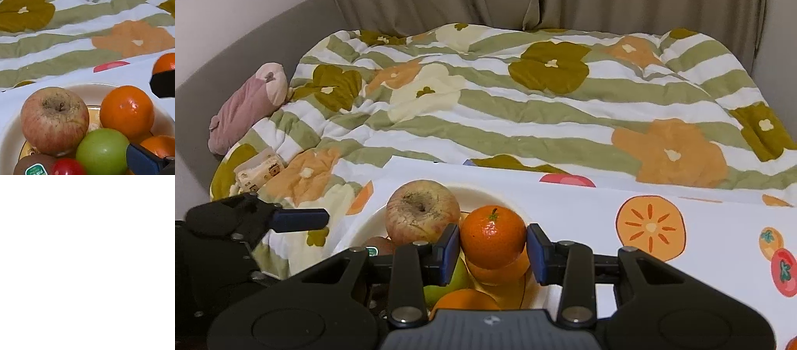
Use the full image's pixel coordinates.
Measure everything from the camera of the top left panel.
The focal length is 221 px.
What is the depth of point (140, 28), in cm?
71.1
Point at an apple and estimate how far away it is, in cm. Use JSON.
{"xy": [54, 120], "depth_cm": 19.8}
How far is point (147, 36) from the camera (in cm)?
68.1
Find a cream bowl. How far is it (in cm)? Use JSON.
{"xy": [6, 145], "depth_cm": 22.5}
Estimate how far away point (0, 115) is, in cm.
29.4
